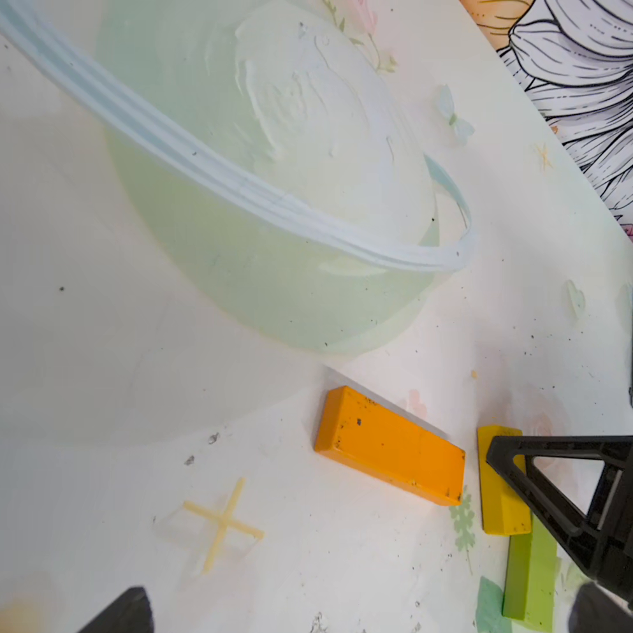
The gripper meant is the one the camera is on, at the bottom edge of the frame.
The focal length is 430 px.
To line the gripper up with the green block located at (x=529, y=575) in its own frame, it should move 9.5 cm right and 12.5 cm down.
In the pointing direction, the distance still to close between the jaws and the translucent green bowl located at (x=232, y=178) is 14.4 cm.
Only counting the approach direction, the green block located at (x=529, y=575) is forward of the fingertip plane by 11.0 cm.
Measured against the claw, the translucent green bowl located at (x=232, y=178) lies left.
